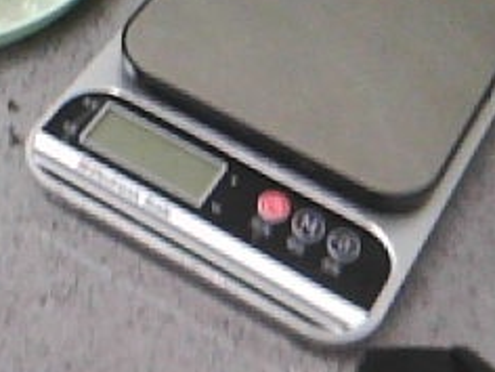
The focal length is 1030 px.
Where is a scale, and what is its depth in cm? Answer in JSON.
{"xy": [277, 129], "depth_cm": 38.6}
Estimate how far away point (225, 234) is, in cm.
37.5
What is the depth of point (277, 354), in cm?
37.2
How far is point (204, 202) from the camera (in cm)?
38.1
